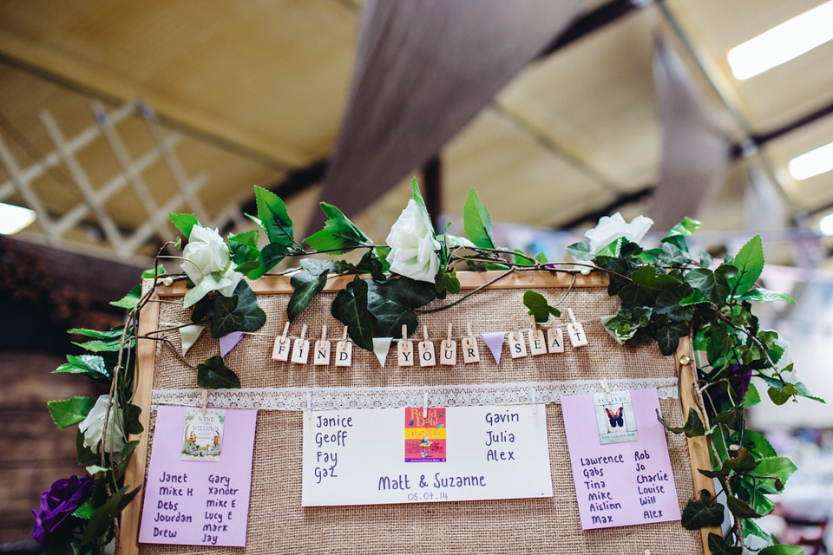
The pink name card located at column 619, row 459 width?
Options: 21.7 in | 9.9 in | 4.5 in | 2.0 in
4.5 in
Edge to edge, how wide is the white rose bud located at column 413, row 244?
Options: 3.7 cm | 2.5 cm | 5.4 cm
5.4 cm
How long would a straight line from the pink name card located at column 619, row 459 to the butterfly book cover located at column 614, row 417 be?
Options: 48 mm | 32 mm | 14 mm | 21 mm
48 mm
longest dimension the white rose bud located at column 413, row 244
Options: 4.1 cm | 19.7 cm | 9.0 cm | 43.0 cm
9.0 cm
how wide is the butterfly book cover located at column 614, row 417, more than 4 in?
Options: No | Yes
No
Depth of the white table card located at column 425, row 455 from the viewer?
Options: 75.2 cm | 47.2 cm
75.2 cm
